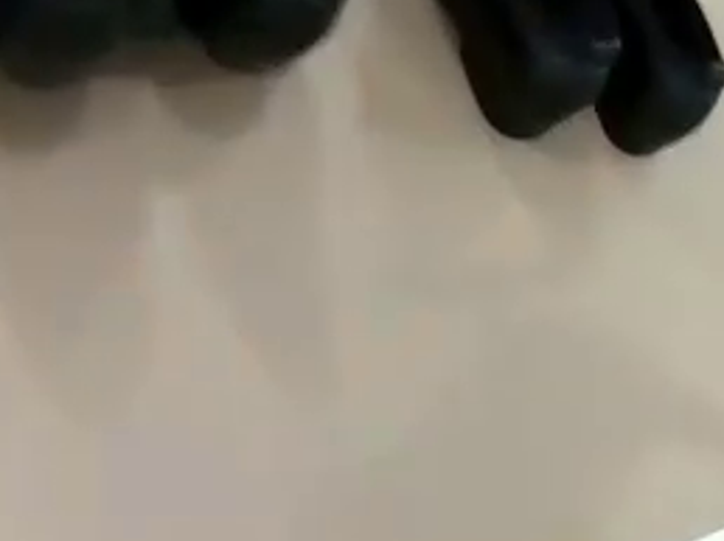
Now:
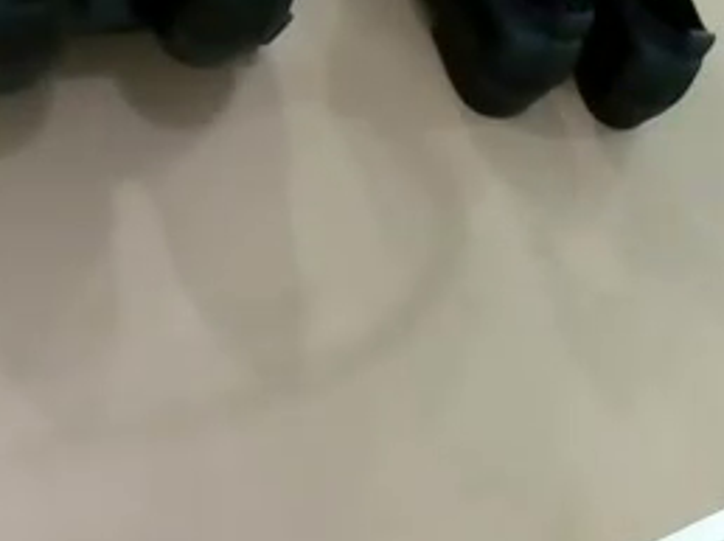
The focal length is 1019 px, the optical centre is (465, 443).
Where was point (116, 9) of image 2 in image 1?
[164, 12]
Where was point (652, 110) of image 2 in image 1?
[670, 138]
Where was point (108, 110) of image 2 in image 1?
[144, 113]
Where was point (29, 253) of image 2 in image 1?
[64, 250]
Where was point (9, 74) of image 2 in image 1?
[59, 71]
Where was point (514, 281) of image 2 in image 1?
[533, 300]
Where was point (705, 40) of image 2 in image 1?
out of view
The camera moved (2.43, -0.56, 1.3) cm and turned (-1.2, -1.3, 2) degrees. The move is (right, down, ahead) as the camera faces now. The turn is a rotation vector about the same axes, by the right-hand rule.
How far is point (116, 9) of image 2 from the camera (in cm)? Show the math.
Same point in image 1: (164, 12)
Lens distortion: too large to triangulate
Depth ≈ 47.9 cm
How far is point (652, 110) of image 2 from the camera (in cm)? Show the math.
Same point in image 1: (670, 138)
Lens distortion: too large to triangulate
Depth ≈ 68.7 cm
